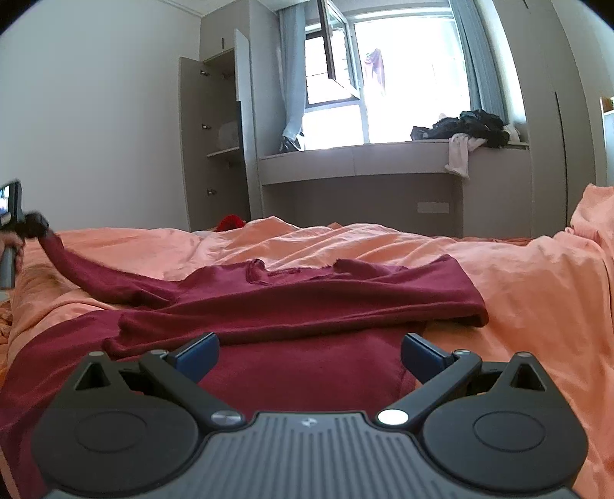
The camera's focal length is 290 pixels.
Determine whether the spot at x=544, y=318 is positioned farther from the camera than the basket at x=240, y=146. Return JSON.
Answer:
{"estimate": null}
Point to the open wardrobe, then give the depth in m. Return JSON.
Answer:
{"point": [215, 146], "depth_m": 2.1}
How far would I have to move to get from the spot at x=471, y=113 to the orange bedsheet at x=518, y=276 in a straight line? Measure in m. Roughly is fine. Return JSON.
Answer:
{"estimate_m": 1.7}
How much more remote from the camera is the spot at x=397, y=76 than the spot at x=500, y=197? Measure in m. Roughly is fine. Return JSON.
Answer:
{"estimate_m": 0.7}
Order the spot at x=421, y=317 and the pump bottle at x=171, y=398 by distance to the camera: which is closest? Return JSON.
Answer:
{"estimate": null}
